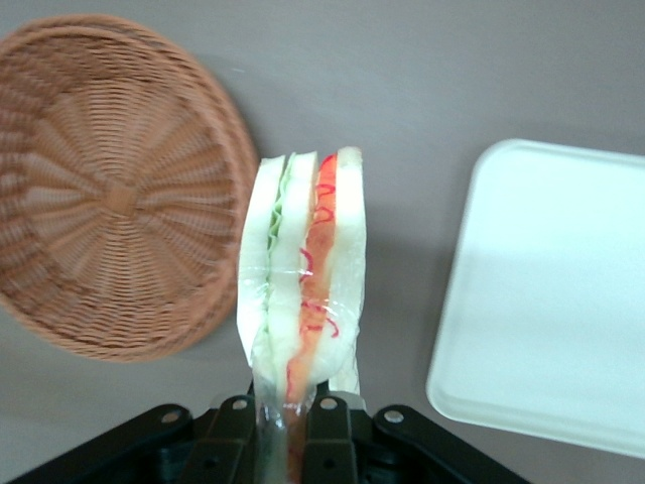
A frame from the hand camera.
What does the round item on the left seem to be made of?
It seems to be made of woven wicker or a similar material.
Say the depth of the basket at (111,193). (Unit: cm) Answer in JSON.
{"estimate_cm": 37.2}
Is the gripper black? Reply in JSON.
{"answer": "yes"}
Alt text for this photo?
A robot gripper holds a wrapped sandwich between a round woven basket and a pale tray on a grey surface.
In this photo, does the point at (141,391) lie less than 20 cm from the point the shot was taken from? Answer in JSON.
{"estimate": false}
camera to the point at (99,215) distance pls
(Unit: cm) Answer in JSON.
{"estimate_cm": 37.8}
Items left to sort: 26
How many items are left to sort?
26 items
